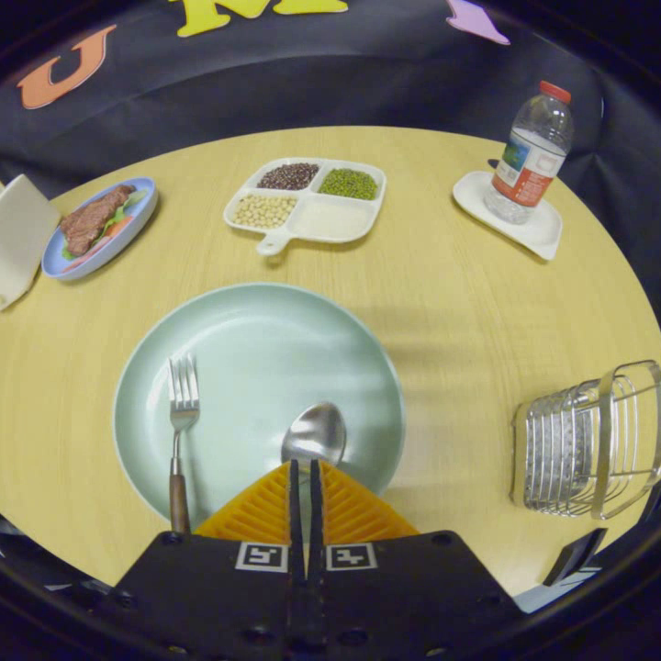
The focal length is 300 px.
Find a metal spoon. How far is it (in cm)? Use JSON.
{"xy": [317, 434], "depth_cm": 18.0}
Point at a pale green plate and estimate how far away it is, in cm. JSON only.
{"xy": [288, 354], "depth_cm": 21.4}
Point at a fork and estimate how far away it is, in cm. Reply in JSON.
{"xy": [182, 370], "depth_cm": 21.4}
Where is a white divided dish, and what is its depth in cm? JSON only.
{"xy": [329, 218], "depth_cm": 27.4}
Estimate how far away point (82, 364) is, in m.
0.236
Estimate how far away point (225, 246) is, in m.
0.285
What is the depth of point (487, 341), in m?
0.217
